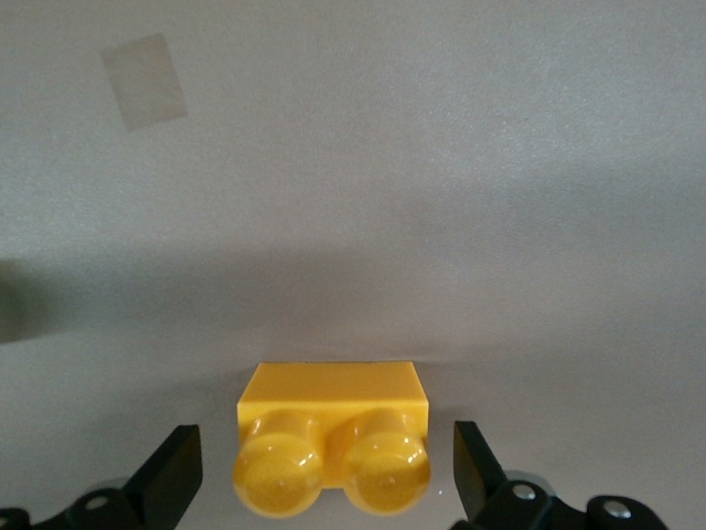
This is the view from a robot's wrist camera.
Is the separation between the spot at (193, 510) and the camera under 23 centimetres? Yes or no?

Yes

What's the depth of the yellow block located at (330, 436) in this frame in cm?

13.8 centimetres or so.

please estimate depth for the spot at (421, 472)
Give it in cm.

12.6 centimetres, roughly.

So how far away from us is the spot at (539, 72) in this picture in cm?

It's about 16.0 centimetres away.

